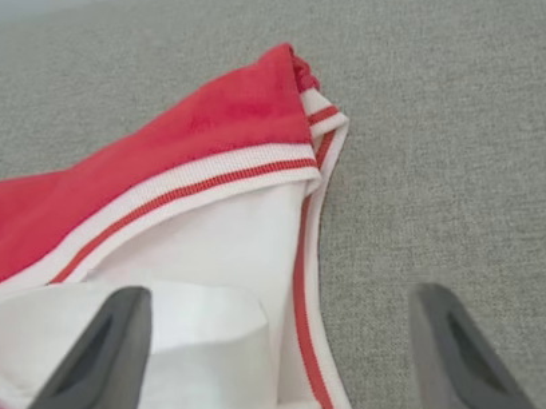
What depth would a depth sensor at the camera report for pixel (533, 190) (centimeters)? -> 19.4
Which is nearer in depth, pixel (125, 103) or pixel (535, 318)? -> pixel (535, 318)
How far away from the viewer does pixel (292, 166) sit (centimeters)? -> 19.2
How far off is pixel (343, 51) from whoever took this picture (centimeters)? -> 26.8
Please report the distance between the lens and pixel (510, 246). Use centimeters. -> 18.2
